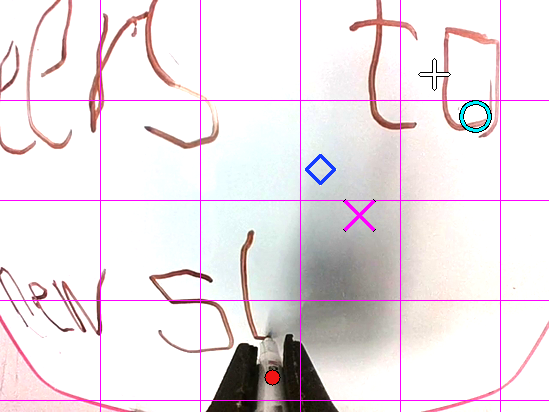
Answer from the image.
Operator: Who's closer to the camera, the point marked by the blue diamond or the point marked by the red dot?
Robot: the point marked by the red dot
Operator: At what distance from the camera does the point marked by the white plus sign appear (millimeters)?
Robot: about 92mm
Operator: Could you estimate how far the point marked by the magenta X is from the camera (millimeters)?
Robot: about 114mm
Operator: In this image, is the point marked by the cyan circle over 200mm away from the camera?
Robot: nope
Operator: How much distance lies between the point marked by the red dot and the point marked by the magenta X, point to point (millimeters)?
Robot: about 70mm
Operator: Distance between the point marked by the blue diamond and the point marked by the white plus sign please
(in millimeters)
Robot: about 59mm
